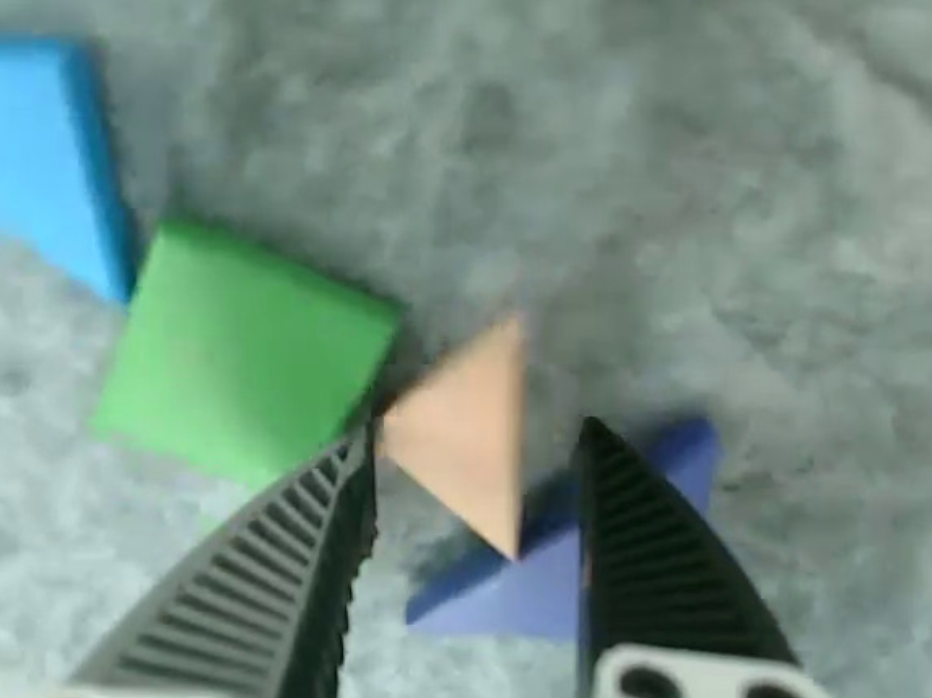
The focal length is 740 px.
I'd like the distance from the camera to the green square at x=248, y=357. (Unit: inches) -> 4.3in
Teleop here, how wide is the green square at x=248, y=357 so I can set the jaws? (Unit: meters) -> 0.035m
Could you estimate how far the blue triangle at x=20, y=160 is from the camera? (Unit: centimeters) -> 9.5cm
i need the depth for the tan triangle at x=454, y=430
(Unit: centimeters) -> 11.9cm
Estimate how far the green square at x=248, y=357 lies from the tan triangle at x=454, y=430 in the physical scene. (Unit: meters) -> 0.034m
